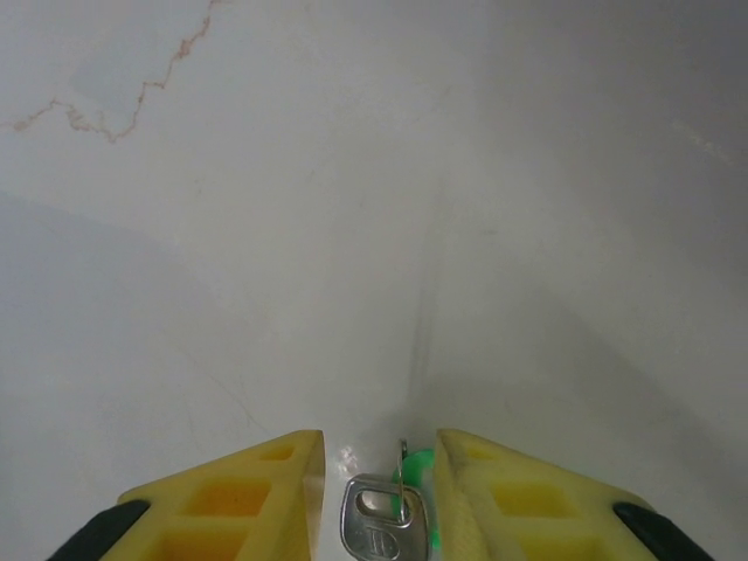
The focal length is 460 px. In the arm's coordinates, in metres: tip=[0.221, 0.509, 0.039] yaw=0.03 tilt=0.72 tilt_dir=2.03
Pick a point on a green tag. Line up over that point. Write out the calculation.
Green tag: at (418, 473)
Where the gripper would land: (411, 428)
Gap right in the picture ≈ 0.003 m
Gap up in the picture ≈ -0.010 m
Picture right, in the arm's axes = (cos(yaw), sin(yaw)) = (cos(0.03), sin(0.03)) = (1.000, 0.030)
Picture up, in the arm's axes = (-sin(yaw), cos(yaw)) = (-0.030, 1.000)
Move = gap right × picture right + gap up × picture up = 0.003 × (1.000, 0.030) + (-0.010) × (-0.030, 1.000) = (0.003, -0.010) m
Target = tip + move = (0.221, 0.509) + (0.003, -0.010) = (0.224, 0.499) m
Length of the move = √(0.003² + (-0.010)²) = 0.010 m
Lined up before the move (within 0.02 m)? 0.010 < 0.02, so yes
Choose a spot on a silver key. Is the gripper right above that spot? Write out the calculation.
Silver key: at (376, 526)
Where the gripper would land: (411, 428)
Gap right in the picture ≈ -0.009 m
Gap up in the picture ≈ -0.025 m
Picture right, in the arm's axes = (cos(yaw), sin(yaw)) = (cos(0.03), sin(0.03)) = (1.000, 0.030)
Picture up, in the arm's axes = (-sin(yaw), cos(yaw)) = (-0.030, 1.000)
Move = gap right × picture right + gap up × picture up = -0.009 × (1.000, 0.030) + (-0.025) × (-0.030, 1.000) = (-0.008, -0.025) m
Target = tip + move = (0.221, 0.509) + (-0.008, -0.025) = (0.213, 0.484) m
Length of the move = √((-0.008)² + (-0.025)²) = 0.026 m
Lined up (within 0.02 m)? 0.026 ≥ 0.02, so no
